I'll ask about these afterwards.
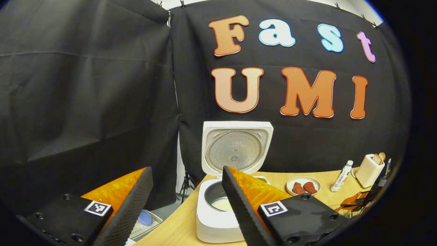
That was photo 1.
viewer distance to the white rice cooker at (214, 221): 32.8 cm
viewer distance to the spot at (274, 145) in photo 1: 92.8 cm
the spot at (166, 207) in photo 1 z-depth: 122.1 cm
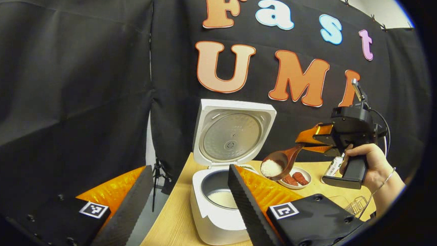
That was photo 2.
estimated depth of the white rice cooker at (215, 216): 30.2 cm
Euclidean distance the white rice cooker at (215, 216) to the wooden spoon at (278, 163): 20.1 cm
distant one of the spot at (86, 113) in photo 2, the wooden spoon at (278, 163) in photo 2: the spot at (86, 113) in photo 2
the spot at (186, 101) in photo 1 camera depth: 105.0 cm
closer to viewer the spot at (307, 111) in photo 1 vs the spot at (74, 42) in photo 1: the spot at (74, 42) in photo 1
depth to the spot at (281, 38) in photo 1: 75.5 cm
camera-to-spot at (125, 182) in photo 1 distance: 10.0 cm
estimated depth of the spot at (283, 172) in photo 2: 34.9 cm
